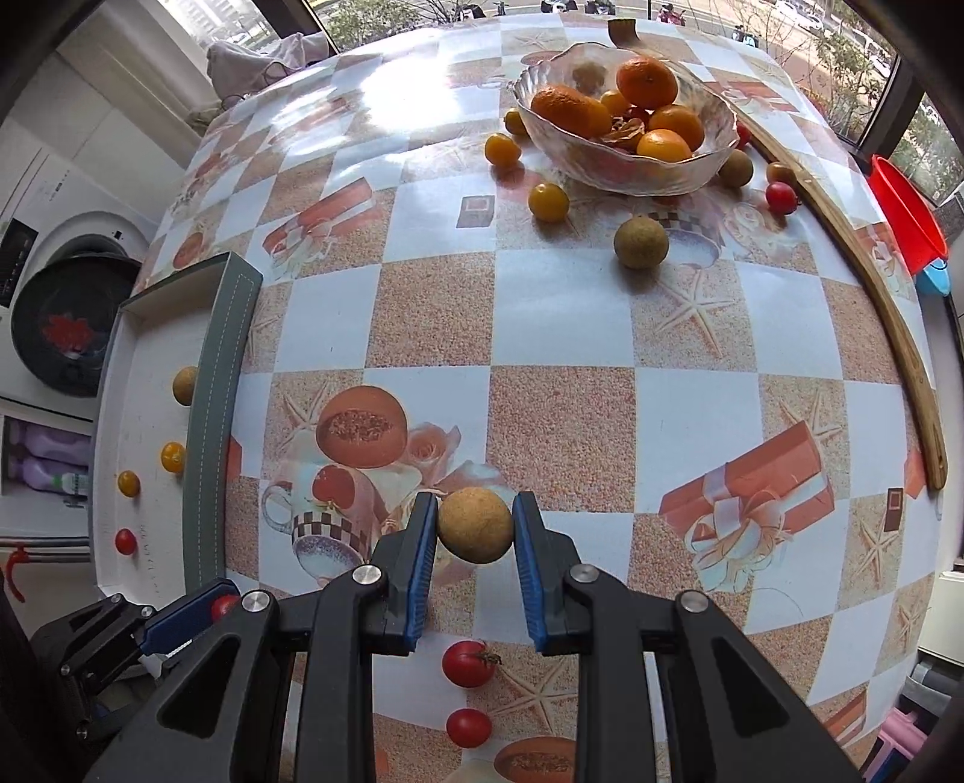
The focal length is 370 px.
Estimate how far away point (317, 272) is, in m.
0.208
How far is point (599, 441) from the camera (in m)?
0.153
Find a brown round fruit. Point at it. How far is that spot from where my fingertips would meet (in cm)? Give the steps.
Where the fingertips would meet: at (475, 513), depth: about 12.9 cm
Brown round fruit: at (475, 526), depth: about 10.8 cm
Forward = object depth - fingertip depth = 10.8 - 12.9 = -2.1 cm
Right of the fingertips: about 0.0 cm
Down from the fingertips: about -0.2 cm
Straight-line distance = sqrt(forward^2 + right^2 + down^2) = sqrt((-2.1)^2 + 0.0^2 + (-0.2)^2) = 2.1 cm
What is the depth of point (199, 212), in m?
0.278
